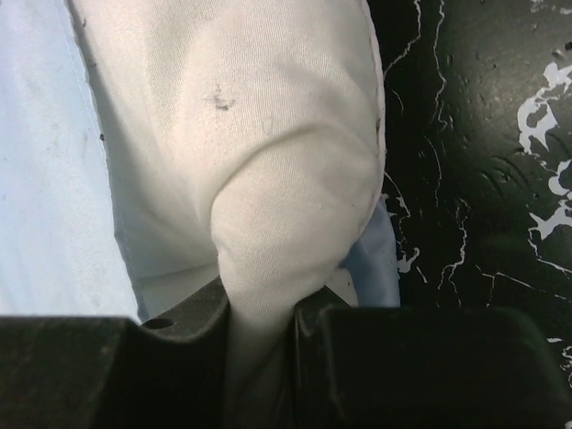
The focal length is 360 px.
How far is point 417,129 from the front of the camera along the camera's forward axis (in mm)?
209

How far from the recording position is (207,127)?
0.119 meters

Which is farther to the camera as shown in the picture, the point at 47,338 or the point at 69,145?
the point at 69,145

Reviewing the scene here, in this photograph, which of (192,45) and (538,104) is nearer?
(192,45)

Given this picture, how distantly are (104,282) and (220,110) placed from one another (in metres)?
0.106

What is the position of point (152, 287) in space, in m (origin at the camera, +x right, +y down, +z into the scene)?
(-0.060, 0.033, 0.163)

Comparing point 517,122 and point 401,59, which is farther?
point 401,59

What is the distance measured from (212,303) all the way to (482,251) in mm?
167

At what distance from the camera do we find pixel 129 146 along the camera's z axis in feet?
0.508

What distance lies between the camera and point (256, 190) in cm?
11.1

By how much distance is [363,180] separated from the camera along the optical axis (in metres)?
0.120

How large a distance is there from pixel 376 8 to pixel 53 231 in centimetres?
21.8

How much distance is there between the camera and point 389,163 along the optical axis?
0.731 ft

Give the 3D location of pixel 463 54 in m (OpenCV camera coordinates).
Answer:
(0.094, -0.084, 0.189)

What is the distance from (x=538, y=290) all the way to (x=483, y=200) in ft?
0.181

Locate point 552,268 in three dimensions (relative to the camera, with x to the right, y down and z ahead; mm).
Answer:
(138, 28, 184)

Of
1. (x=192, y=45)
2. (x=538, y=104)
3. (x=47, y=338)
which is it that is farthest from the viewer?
(x=538, y=104)

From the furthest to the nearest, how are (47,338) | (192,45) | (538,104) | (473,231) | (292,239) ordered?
(473,231) > (538,104) > (192,45) > (292,239) > (47,338)

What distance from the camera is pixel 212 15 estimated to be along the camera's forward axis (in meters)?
0.128

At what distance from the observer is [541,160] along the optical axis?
0.178m

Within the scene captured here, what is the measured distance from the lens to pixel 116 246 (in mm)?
164

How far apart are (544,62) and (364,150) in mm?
120
